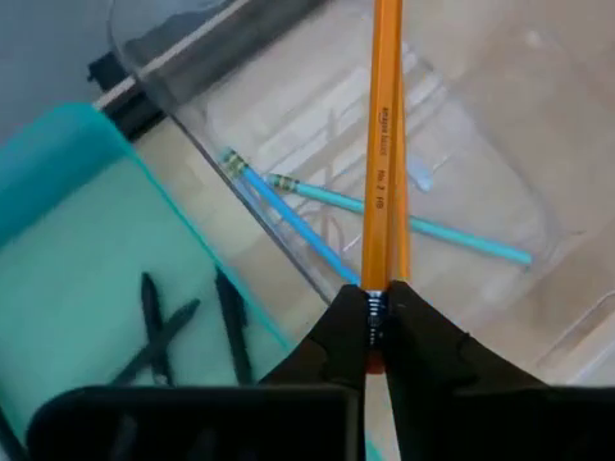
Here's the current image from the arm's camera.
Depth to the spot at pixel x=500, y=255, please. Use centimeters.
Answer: Somewhere near 26.9 cm.
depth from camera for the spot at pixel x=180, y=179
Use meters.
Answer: 0.267 m or so.
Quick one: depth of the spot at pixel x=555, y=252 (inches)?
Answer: The depth is 10.7 in.
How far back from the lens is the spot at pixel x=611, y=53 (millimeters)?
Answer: Around 285 mm.
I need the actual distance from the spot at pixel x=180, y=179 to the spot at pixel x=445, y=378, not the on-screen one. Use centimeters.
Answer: Looks like 23.6 cm.
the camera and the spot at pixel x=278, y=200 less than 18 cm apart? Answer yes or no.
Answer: No
